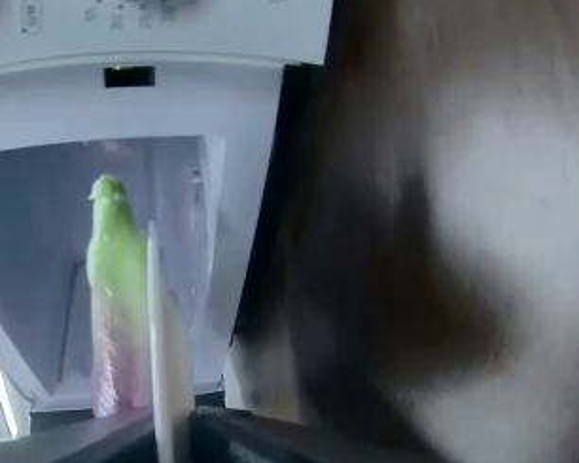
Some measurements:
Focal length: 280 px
(1) How far apart are pixel (21, 63) and pixel (248, 450) in real space, point to point?
Solution: 16.3 cm
(2) Tell me the distance from the viewpoint to pixel (390, 223).
Solution: 12.6 cm
(3) Could you estimate how far pixel (248, 450) is from the camera?
Solution: 7.0 cm
